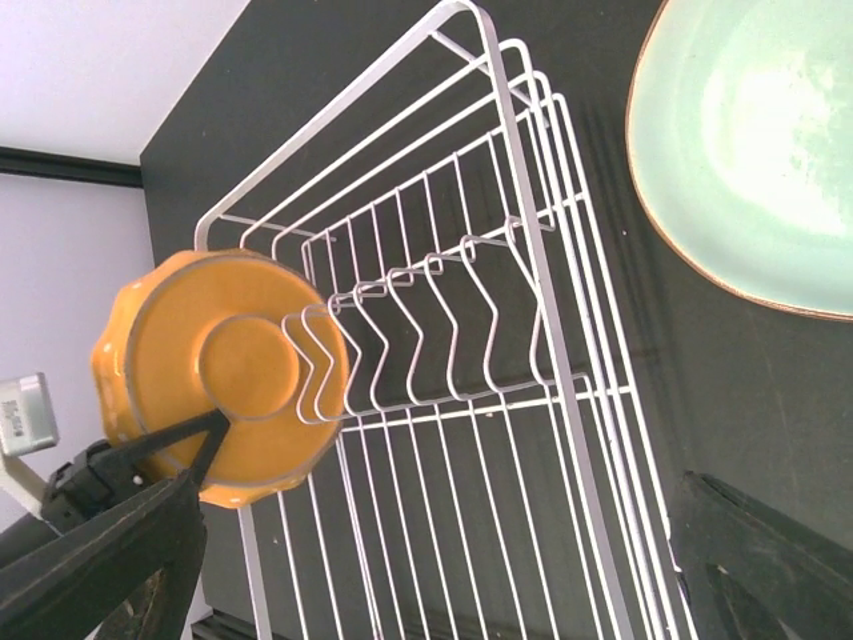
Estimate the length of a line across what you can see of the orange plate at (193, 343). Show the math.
True size ≈ 18.0 cm
Edges: (116, 303), (333, 439)
Size in pixels = √((333 − 116)² + (439 − 303)²) = 256 px
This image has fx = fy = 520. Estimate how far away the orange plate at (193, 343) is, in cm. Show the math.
Depth = focal length × true size / size in pixels = 520 × 18.0 / 256 = 36.6 cm
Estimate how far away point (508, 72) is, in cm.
34.3
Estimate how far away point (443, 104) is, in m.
0.382
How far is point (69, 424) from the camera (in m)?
0.749
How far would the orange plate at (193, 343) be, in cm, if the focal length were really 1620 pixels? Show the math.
Depth = focal length × true size / size in pixels = 1620 × 18.0 / 256 = 113.9 cm
